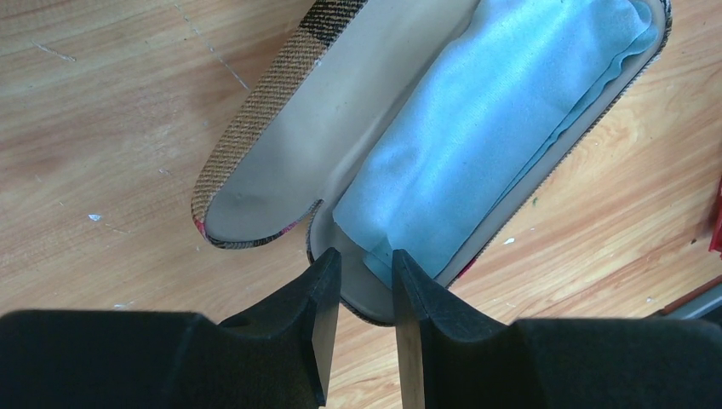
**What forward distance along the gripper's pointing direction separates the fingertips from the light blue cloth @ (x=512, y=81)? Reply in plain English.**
About 47 millimeters, forward only.

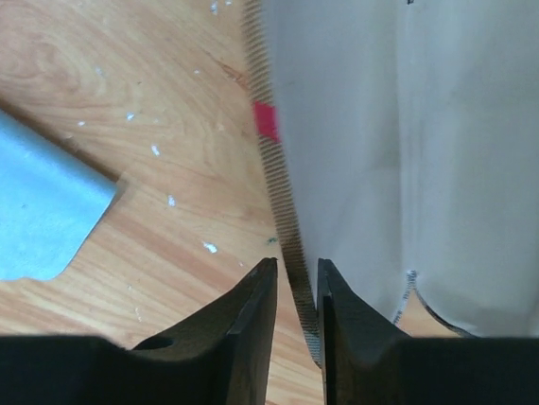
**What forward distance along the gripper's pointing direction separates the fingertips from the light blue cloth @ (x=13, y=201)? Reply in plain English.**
About 15 millimeters, forward only.

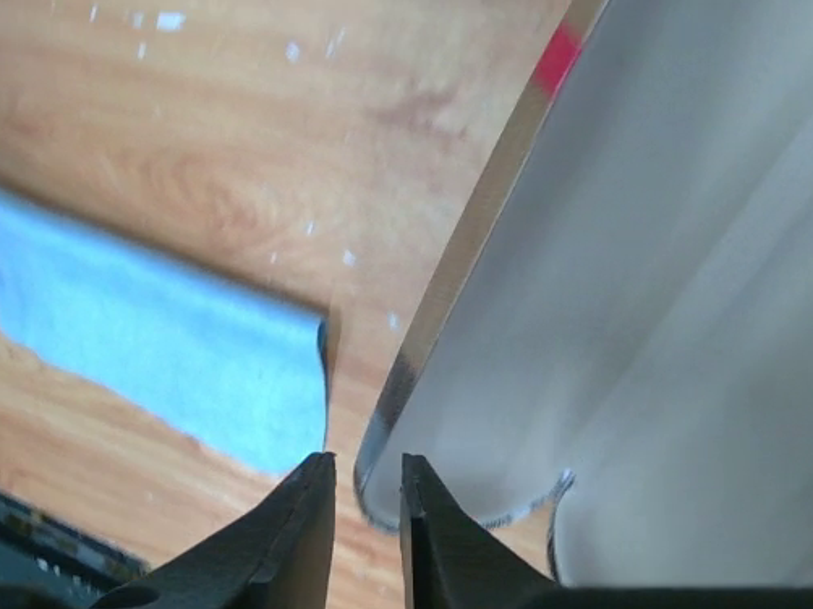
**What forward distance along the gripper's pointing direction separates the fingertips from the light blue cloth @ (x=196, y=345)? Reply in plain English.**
About 75 millimeters, forward only.

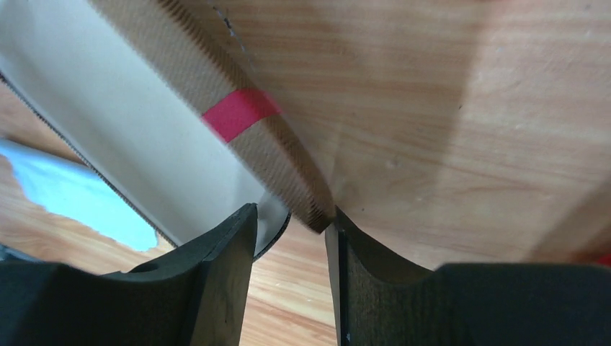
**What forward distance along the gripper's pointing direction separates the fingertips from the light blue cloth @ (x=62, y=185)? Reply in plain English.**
About 60 millimeters, forward only.

